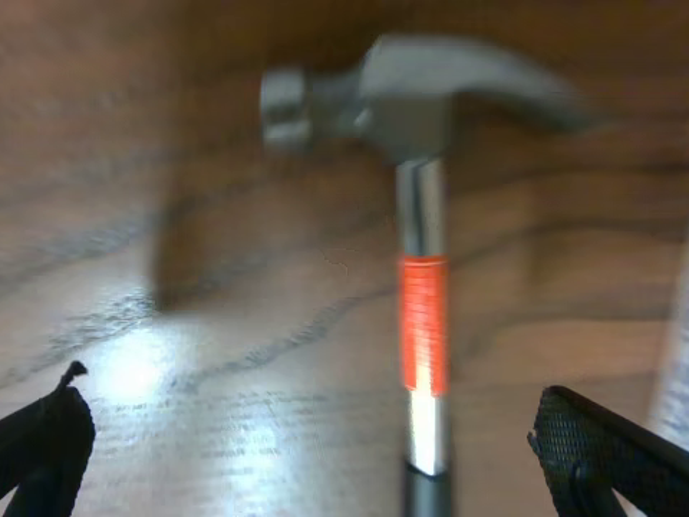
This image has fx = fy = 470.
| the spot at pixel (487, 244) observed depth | 11.5 centimetres. |
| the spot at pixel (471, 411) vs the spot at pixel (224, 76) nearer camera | The spot at pixel (224, 76). |
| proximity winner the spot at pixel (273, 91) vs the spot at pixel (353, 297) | The spot at pixel (273, 91). |
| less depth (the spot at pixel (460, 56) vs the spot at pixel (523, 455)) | The spot at pixel (460, 56). |
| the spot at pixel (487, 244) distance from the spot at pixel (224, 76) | 7.2 centimetres. |
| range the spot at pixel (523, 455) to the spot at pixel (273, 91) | 12.0 centimetres. |
